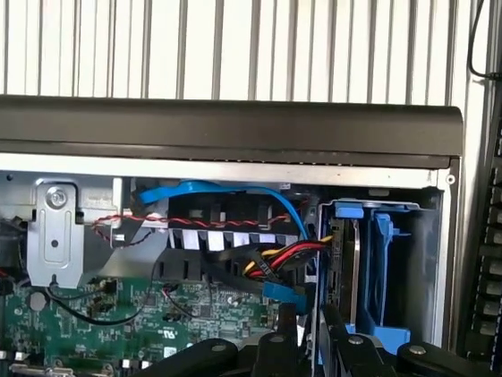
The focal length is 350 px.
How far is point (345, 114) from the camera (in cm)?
19.8
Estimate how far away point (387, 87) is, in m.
0.368
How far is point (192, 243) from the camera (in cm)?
28.2
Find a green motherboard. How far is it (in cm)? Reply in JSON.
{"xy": [157, 308], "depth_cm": 36.9}
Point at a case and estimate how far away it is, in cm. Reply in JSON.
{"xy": [229, 124], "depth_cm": 20.2}
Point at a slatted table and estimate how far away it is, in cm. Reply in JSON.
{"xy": [265, 45], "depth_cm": 37.5}
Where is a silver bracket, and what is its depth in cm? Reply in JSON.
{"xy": [55, 235], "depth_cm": 28.7}
